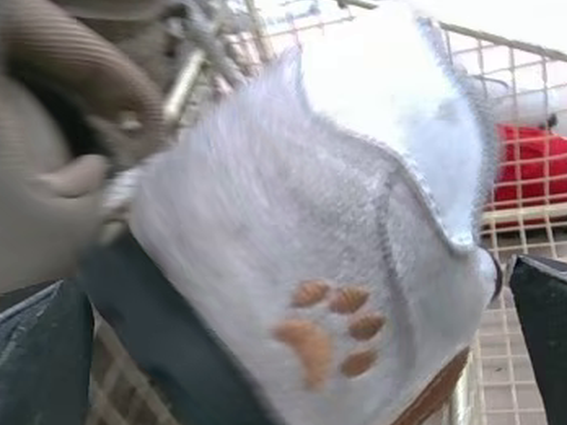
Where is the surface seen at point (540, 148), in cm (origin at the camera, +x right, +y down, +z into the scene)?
(13.2, -3.2, 34.6)

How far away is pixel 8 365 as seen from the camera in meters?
0.07

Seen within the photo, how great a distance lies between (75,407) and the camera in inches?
3.38

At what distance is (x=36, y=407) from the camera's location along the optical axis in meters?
0.07

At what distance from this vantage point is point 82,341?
3.50 inches

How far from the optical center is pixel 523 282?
9.7 centimetres

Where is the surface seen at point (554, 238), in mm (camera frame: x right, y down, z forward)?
(141, 14, 349)

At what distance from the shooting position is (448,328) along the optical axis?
0.331 ft

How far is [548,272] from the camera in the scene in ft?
0.30

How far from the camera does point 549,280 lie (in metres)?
0.09

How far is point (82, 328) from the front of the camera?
0.292 ft
